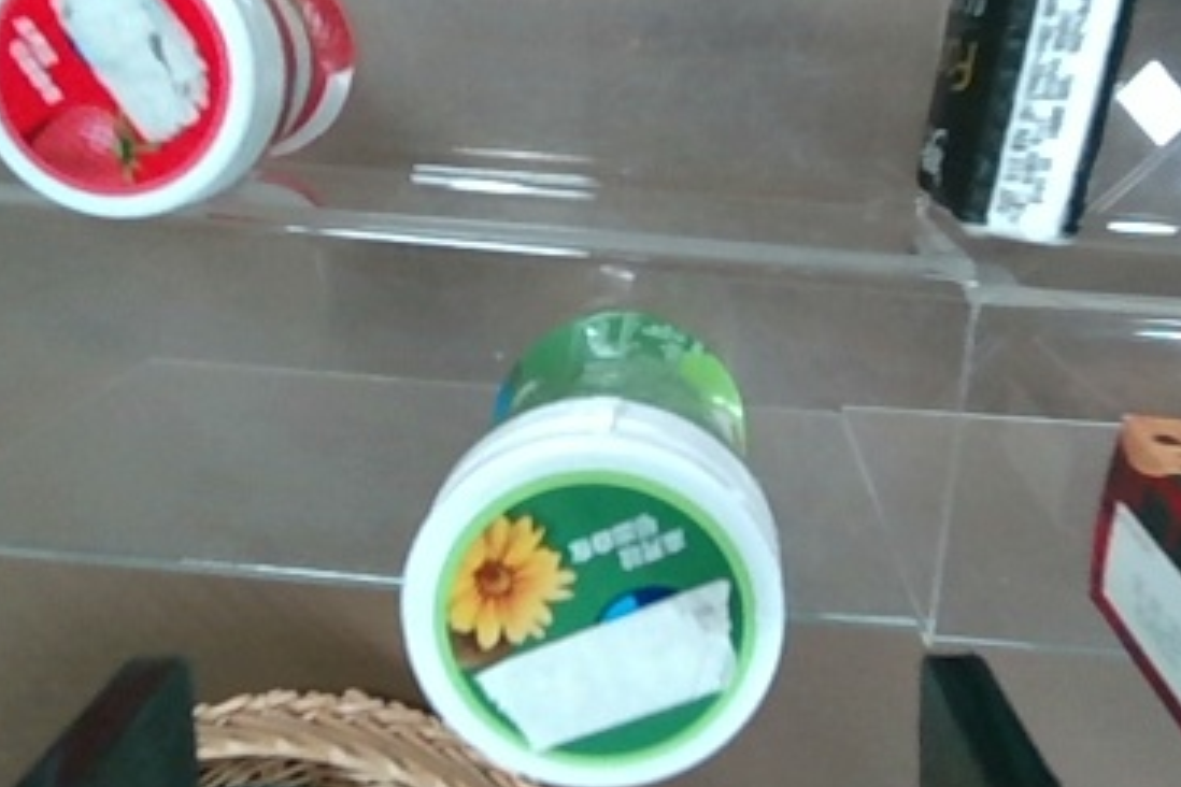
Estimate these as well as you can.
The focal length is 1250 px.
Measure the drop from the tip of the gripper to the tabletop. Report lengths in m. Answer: roughly 0.253 metres
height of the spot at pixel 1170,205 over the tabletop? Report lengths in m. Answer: roughly 0.050 metres
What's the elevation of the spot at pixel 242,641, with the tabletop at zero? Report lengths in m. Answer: roughly 0.000 metres
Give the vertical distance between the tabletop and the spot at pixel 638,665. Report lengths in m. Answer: roughly 0.235 metres
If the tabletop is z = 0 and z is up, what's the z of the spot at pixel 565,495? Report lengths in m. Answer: roughly 0.232 metres
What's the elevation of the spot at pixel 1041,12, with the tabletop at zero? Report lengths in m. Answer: roughly 0.142 metres
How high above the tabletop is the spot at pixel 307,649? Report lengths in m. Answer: roughly 0.000 metres
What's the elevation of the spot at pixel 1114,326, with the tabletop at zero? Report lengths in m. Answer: roughly 0.147 metres
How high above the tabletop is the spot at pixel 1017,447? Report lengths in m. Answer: roughly 0.143 metres
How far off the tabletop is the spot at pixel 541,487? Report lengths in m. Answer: roughly 0.233 metres
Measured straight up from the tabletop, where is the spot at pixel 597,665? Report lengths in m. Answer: roughly 0.235 metres
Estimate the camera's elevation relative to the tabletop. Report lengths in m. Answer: roughly 0.396 metres
